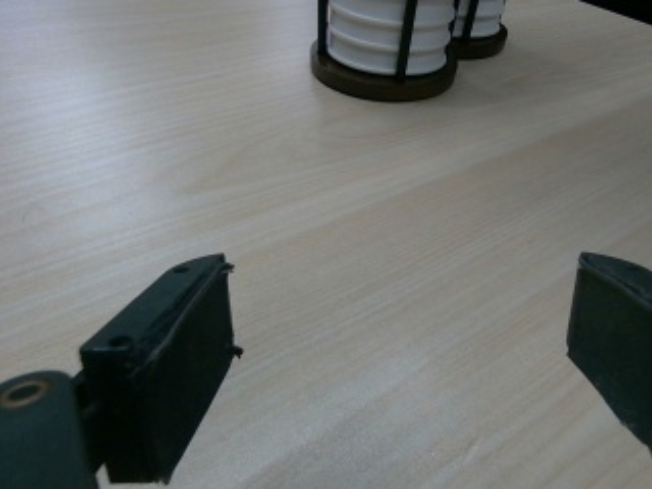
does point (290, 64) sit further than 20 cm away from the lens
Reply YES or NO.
YES
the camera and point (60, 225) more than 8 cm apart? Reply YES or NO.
YES
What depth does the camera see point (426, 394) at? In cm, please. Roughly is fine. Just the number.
14
